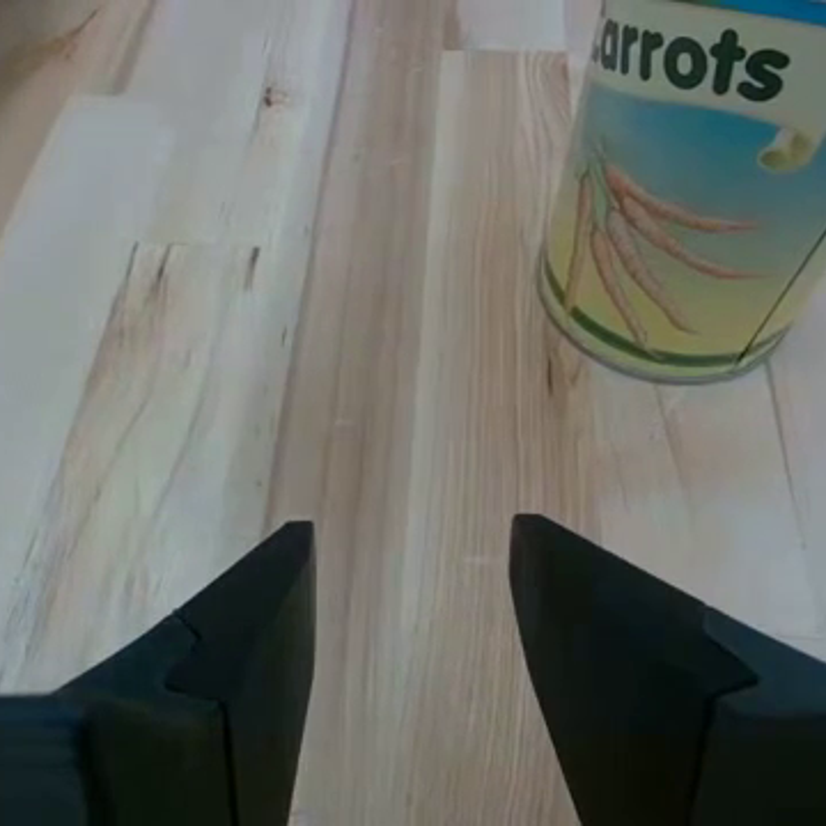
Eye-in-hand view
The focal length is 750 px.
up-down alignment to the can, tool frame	up by 6.4 cm
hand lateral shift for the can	right by 6.1 cm
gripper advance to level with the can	3.9 cm
